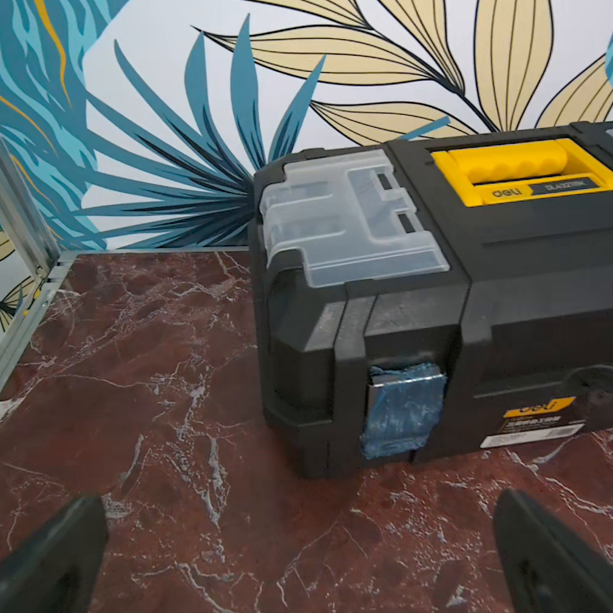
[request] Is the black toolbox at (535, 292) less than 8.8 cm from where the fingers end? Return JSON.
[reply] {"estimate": false}
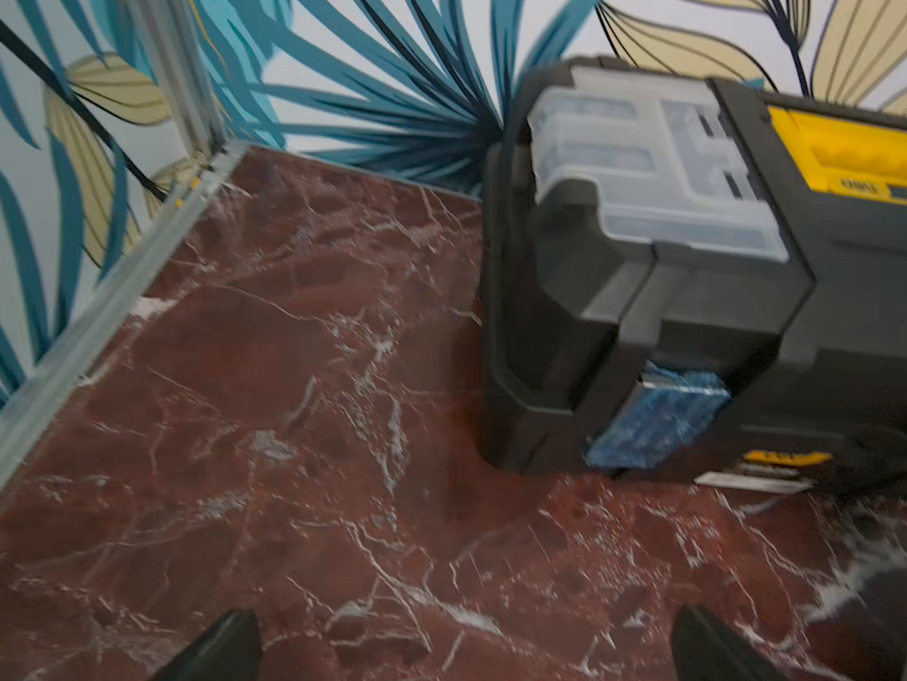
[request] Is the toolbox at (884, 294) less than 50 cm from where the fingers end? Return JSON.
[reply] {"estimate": true}
